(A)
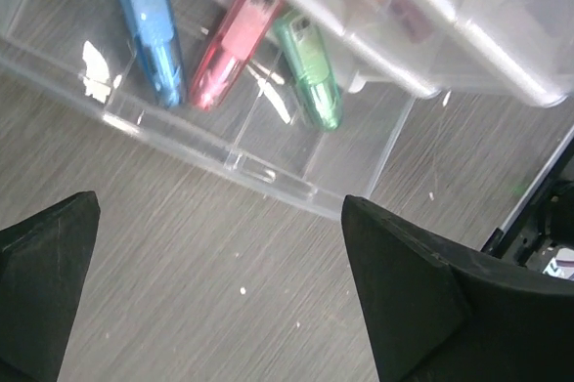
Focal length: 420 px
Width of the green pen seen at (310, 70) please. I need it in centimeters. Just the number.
2.6

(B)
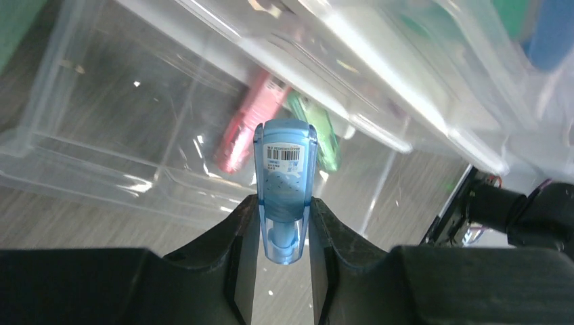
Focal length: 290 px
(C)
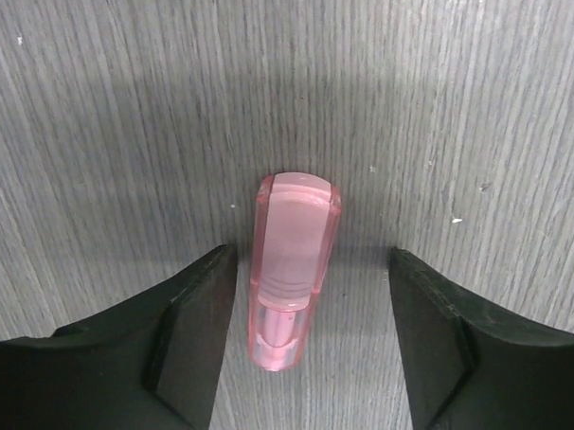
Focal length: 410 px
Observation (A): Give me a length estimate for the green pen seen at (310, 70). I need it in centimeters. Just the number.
8.4

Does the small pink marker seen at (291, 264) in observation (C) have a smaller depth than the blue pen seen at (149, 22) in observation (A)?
Yes

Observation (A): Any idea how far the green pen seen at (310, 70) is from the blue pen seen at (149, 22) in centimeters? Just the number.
10.7

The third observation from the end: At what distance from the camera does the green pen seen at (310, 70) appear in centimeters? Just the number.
27.2

